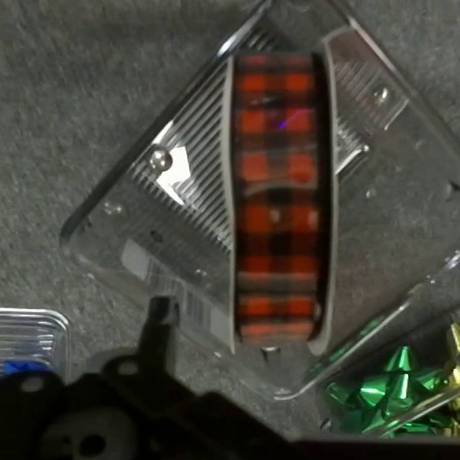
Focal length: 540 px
check: width of the red-and-black plaid ribbon roll @ x=280, y=103 < 2 in? (yes/no)
yes
length the red-and-black plaid ribbon roll @ x=280, y=103 please
Tell me briefly.
Estimated 3.1 in.
Depth estimate for the red-and-black plaid ribbon roll @ x=280, y=103, please. Tell me briefly.
5.2 in or so.
